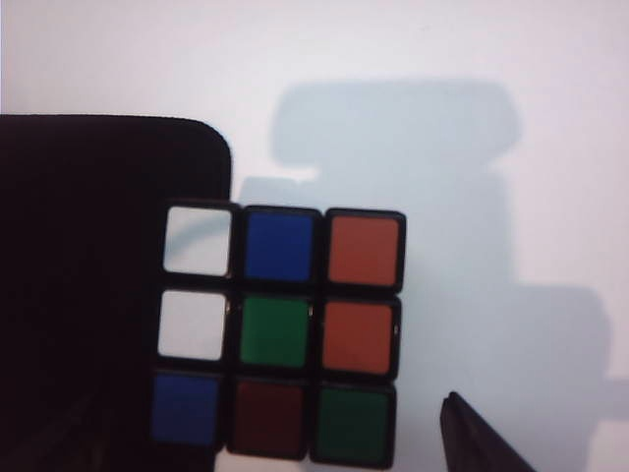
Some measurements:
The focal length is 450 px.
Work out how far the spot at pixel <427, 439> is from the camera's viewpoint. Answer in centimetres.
I'd say 15.5 centimetres.

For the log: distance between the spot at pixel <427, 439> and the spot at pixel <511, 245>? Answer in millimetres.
Looks like 73 millimetres.

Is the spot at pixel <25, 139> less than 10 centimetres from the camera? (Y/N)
N.

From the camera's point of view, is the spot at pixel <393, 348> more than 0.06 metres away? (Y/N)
Y.

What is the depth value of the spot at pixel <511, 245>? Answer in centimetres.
15.3 centimetres from the camera.

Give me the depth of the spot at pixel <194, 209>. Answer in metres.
Roughly 0.104 metres from the viewpoint.

